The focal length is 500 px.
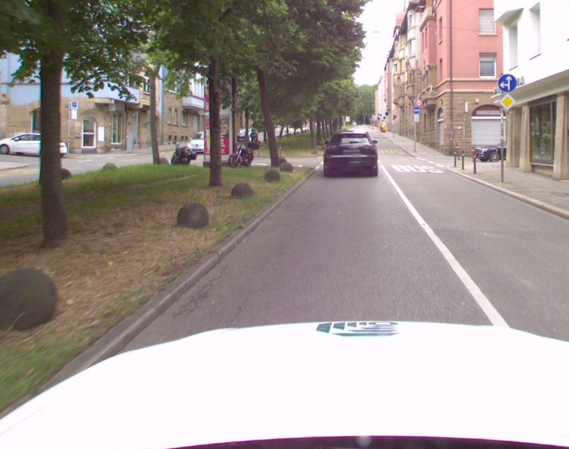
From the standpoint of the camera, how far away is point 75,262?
5802mm

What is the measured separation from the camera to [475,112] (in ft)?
112

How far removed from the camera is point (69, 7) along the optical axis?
540 cm

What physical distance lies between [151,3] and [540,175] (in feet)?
48.1

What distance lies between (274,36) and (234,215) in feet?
25.3

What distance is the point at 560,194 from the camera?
11271 mm

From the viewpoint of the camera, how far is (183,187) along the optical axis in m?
12.7

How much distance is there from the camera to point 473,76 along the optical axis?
111 feet

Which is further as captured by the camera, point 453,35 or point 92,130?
point 92,130

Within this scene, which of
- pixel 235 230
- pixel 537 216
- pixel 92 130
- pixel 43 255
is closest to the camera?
pixel 43 255

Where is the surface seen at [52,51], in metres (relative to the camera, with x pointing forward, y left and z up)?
(6.19, 2.76, 2.07)

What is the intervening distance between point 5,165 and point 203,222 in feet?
70.9

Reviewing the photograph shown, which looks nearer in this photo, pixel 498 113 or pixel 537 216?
pixel 537 216

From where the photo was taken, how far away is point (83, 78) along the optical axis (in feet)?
54.8

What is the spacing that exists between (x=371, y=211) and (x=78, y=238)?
17.0 ft

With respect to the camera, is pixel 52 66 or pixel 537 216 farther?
pixel 537 216

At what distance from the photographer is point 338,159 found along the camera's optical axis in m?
17.0

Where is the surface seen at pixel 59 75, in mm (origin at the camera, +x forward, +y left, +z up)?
(6374, 2742, 1837)

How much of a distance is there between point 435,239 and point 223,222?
3.34 metres

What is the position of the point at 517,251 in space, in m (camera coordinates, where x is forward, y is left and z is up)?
(6.42, -3.08, -0.36)

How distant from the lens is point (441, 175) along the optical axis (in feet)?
60.1

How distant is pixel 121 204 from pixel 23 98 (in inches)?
1268

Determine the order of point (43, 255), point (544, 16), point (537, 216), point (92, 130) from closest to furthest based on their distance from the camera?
point (43, 255) → point (537, 216) → point (544, 16) → point (92, 130)
